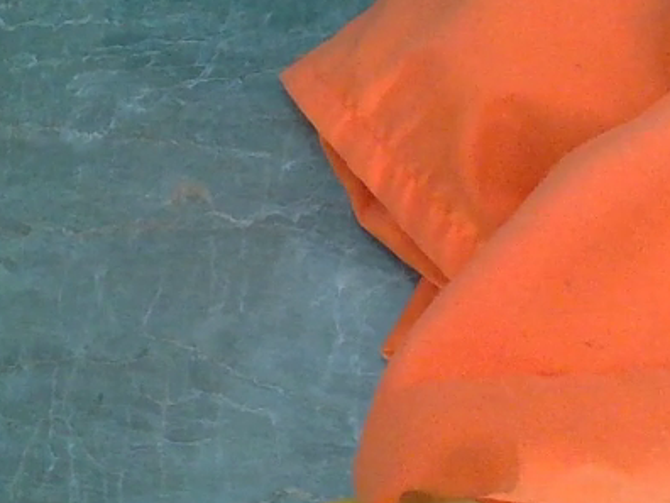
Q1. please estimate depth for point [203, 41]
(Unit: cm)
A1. 31.6 cm.

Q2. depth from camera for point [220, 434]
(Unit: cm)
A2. 25.4 cm.

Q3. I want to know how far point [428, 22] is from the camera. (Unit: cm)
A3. 26.1 cm.

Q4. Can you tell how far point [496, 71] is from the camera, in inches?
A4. 9.6 in.

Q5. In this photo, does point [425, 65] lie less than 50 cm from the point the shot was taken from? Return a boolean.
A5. True

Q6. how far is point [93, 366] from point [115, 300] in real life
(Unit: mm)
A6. 28 mm.

